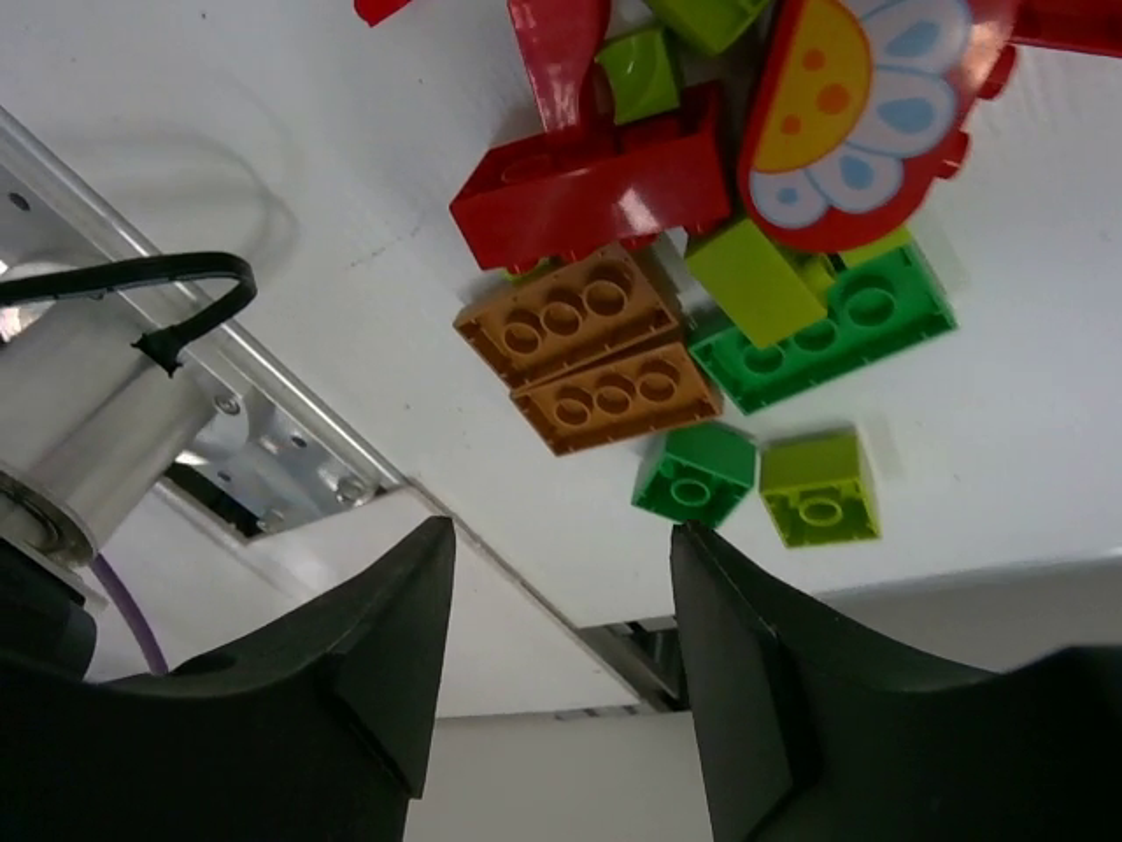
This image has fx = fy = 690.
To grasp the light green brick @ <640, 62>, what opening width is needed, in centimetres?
I'd put it at 1.5 centimeters.
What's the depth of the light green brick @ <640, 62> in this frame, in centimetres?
15.1 centimeters or so.
